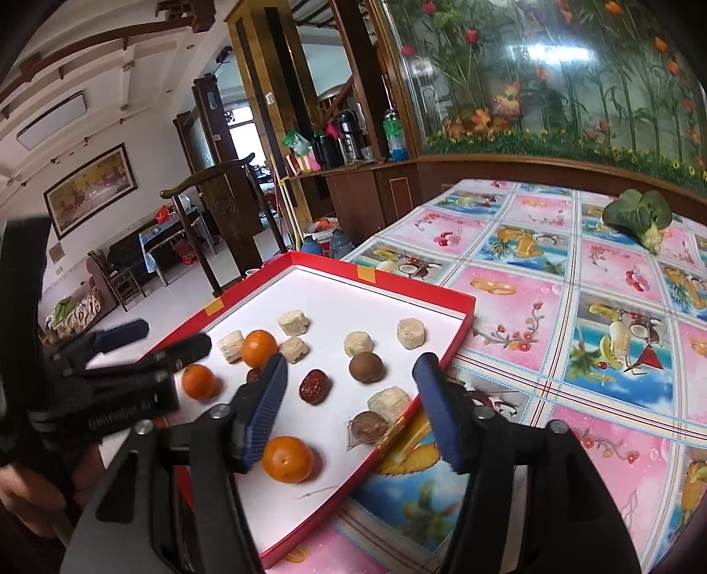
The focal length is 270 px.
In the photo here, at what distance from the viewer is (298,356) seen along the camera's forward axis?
22.2cm

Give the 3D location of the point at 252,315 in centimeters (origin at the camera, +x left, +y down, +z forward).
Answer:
(11.2, 2.7, 30.0)

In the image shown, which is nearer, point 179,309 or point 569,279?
point 569,279

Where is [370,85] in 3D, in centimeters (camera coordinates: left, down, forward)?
(-11.3, -117.5, 122.5)

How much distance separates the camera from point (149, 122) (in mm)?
2988

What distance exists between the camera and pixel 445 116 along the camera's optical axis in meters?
1.108

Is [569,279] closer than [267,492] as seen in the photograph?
No

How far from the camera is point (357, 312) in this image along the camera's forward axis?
26.5 cm

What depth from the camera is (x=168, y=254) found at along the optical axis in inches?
122.41

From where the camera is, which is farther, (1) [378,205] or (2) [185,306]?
(2) [185,306]

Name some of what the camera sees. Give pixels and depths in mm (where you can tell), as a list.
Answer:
- brown fruit (369, 426): 141 mm
- orange (287, 458): 131 mm
- green vegetable (638, 217)
- pale chunk (389, 402): 155 mm
- red-rimmed white tray (389, 283): 267 mm
- date (314, 386): 185 mm

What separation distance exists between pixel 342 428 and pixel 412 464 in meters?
0.052

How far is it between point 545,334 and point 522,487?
13.4cm

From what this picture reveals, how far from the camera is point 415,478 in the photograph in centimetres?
12.9

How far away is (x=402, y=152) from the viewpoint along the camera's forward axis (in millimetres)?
1296

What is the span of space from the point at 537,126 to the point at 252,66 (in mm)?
2042

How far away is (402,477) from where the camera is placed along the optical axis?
13.2 cm

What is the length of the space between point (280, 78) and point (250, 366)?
7.140 feet
